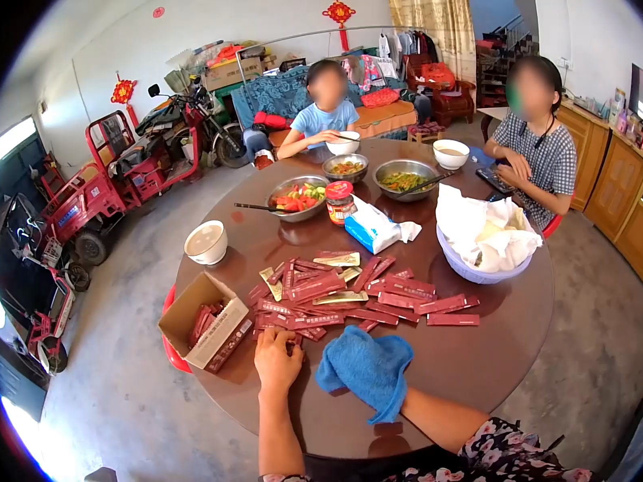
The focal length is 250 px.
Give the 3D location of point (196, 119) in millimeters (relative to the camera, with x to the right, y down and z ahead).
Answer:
(-1372, -1299, 2166)

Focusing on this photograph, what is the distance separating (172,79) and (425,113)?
339.9cm

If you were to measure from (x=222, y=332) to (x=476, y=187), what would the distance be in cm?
83.1

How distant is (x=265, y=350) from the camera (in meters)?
0.397

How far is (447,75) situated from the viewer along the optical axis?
2541 millimetres

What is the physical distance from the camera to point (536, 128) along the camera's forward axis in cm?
59.4

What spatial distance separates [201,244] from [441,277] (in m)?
0.678

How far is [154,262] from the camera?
2.053m

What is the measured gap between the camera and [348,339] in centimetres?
37.8

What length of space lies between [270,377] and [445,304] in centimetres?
36.0

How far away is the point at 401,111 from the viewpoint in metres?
2.110

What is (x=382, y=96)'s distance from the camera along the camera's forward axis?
7.312ft

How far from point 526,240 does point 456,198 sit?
18.7 centimetres

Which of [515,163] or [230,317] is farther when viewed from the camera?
[515,163]

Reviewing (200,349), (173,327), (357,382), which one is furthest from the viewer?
(173,327)

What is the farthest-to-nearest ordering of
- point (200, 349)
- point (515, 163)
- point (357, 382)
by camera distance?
point (515, 163) > point (200, 349) > point (357, 382)

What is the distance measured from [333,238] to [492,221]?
1.511 feet

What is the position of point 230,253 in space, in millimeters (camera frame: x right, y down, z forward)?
(-289, 39, 743)

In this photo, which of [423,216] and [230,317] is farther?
[423,216]

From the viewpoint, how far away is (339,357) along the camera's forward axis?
0.364m

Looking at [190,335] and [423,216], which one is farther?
[423,216]

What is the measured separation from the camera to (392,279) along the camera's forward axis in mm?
509

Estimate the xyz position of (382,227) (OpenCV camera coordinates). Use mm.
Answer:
(144, -33, 566)
